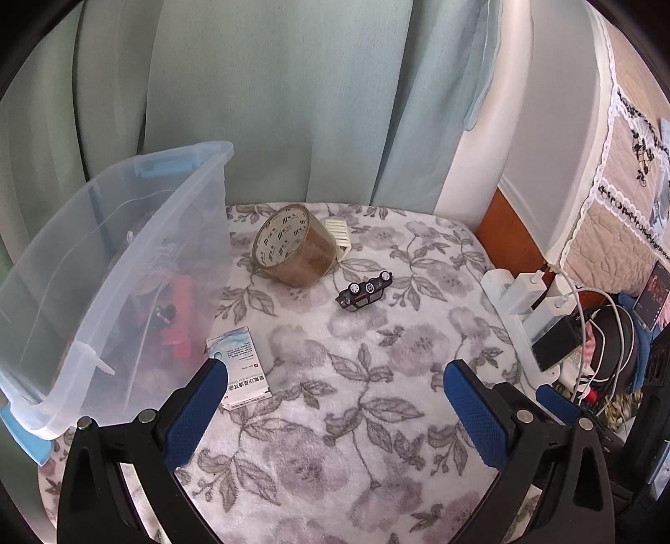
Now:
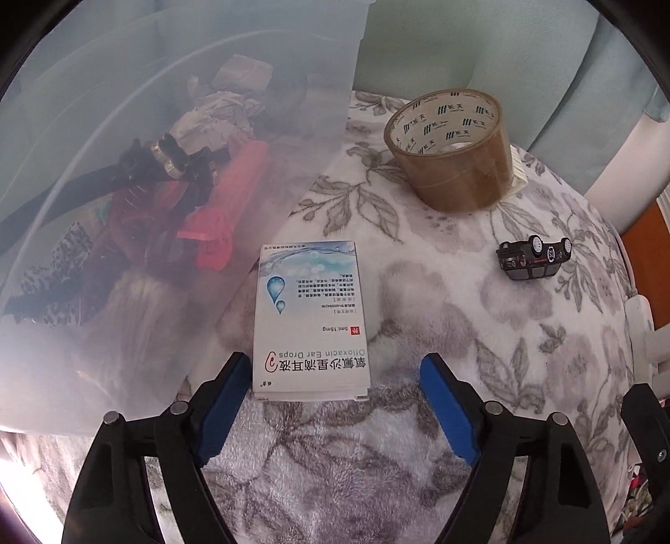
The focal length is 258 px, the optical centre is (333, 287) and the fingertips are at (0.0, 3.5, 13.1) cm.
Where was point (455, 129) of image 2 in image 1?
[292, 236]
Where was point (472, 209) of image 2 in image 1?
[316, 278]
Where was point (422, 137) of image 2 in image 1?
[277, 243]
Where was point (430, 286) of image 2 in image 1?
[296, 334]
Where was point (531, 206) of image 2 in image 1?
[370, 251]
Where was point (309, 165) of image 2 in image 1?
[217, 282]
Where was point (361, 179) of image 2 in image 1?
[248, 283]
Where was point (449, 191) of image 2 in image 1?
[296, 276]
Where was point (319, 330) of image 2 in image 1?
[241, 370]
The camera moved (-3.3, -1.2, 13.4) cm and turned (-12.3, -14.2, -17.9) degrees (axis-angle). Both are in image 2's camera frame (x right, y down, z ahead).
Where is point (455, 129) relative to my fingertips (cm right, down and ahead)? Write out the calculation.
In image 1: (292, 236)
Lens distortion: too large to triangulate
Estimated depth ≈ 16.7 cm
Right of the camera ≈ 10.2 cm
Down from the camera ≈ -13.1 cm
From the fingertips = (right, down, depth) − fingertips = (10.2, -13.1, 16.7) − (0.0, 3.5, 13.1) = (10.2, -16.6, 3.6) cm
Between the fingers? no
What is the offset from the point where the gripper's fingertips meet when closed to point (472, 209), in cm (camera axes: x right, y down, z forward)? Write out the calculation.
In image 1: (316, 278)
Lens distortion: too large to triangulate
Estimated depth ≈ 15.1 cm
Right of the camera ≈ 9.5 cm
Down from the camera ≈ -5.4 cm
From the fingertips = (right, down, depth) − fingertips = (9.5, -5.4, 15.1) − (0.0, 3.5, 13.1) = (9.5, -8.9, 2.0) cm
Between the fingers? no
